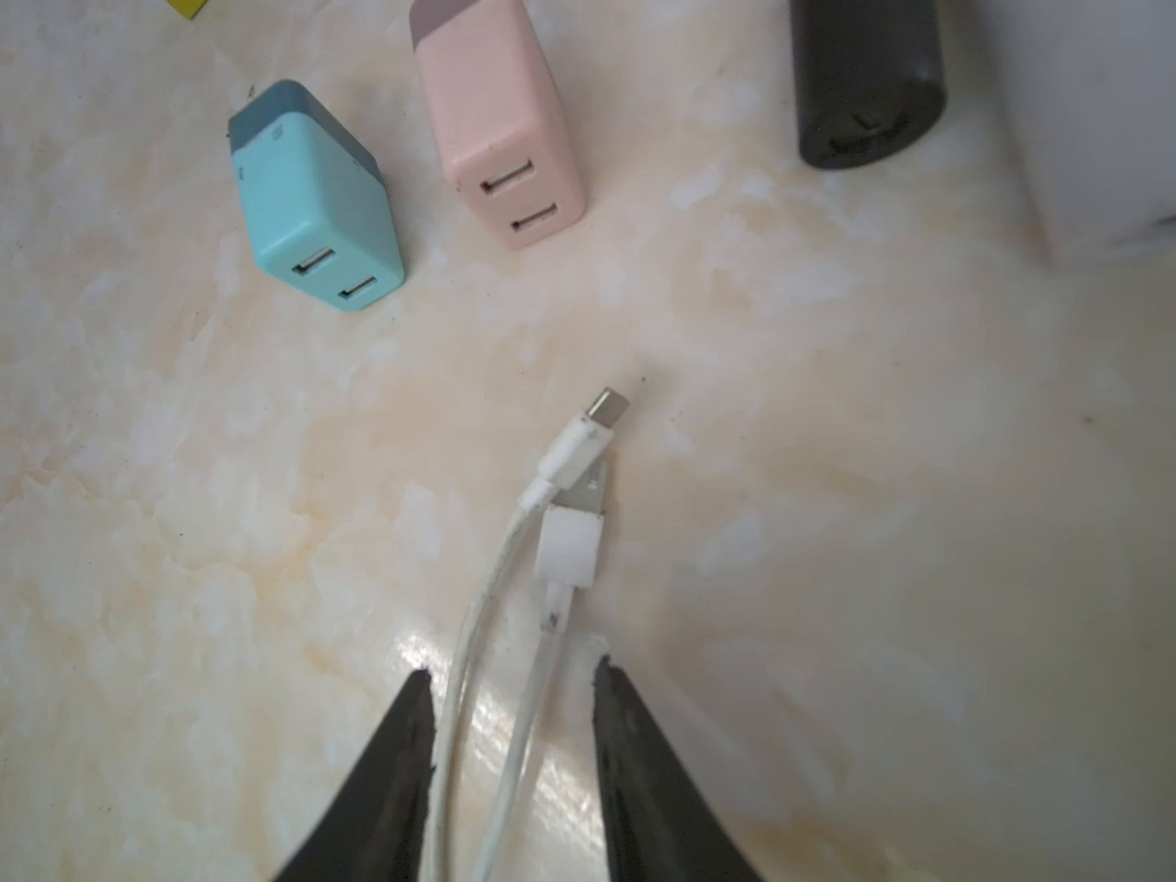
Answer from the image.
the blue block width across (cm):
4.1
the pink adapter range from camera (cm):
10.4
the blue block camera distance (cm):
12.2
